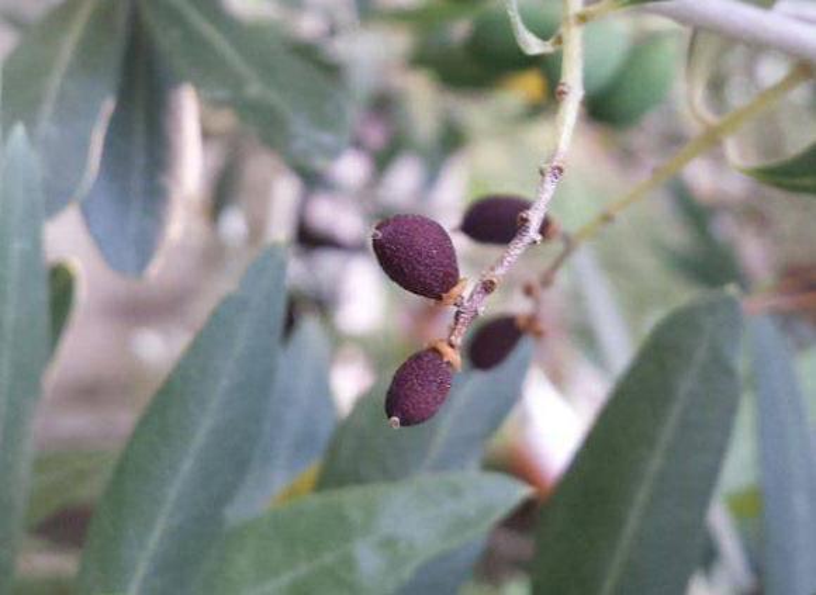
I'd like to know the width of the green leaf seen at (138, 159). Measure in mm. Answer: ~12 millimetres
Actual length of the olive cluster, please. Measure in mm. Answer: ~21 millimetres
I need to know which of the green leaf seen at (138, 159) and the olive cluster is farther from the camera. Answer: The green leaf
